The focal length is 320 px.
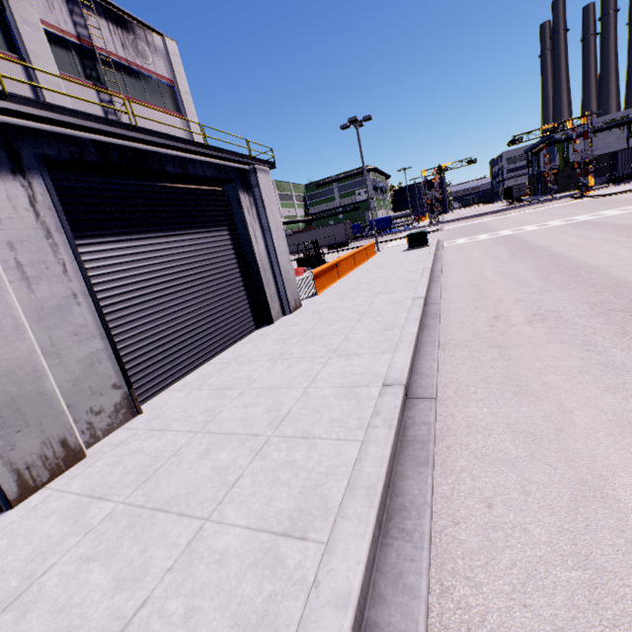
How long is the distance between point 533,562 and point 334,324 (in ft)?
21.2

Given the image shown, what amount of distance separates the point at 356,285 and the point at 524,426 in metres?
10.00

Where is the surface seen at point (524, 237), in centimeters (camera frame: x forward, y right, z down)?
(1755, 1160, -436)

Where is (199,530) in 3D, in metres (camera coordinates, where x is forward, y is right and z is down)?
(2.92, -1.07, 1.98)

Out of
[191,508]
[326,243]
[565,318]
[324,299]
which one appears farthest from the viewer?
[326,243]

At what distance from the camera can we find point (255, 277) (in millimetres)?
9789

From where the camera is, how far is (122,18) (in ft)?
51.3

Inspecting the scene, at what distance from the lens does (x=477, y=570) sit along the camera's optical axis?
7.66ft

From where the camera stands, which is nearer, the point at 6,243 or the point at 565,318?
the point at 6,243

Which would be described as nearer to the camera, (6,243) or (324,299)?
(6,243)

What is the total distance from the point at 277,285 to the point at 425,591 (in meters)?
9.20

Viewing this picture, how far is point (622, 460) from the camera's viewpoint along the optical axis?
116 inches

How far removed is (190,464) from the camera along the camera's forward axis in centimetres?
392

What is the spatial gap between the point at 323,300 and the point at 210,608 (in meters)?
10.0

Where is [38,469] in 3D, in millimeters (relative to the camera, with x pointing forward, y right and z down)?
(4125, -3629, 2004)

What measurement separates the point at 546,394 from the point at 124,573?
4956 mm

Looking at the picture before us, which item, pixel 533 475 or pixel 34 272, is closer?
pixel 533 475

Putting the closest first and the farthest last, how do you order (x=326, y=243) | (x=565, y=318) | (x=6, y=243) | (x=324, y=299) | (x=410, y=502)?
(x=410, y=502)
(x=6, y=243)
(x=565, y=318)
(x=324, y=299)
(x=326, y=243)

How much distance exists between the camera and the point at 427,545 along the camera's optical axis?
8.28 ft

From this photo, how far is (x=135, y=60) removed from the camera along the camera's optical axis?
632 inches

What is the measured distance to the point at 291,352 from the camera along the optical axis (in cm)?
711

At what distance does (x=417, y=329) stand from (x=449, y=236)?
80.8ft

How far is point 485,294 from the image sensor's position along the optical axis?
8898mm
